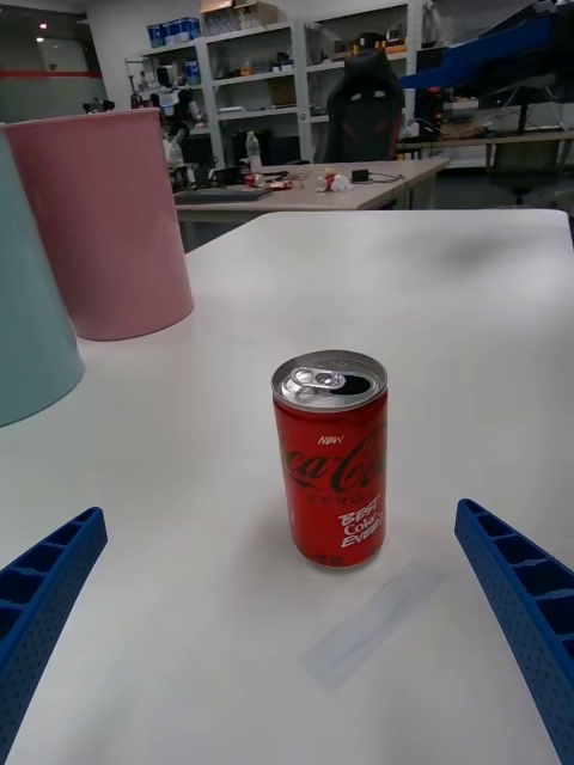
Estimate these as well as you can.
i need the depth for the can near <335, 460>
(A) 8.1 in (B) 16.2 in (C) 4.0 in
A
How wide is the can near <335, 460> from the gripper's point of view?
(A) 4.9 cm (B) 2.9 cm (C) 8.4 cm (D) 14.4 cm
A
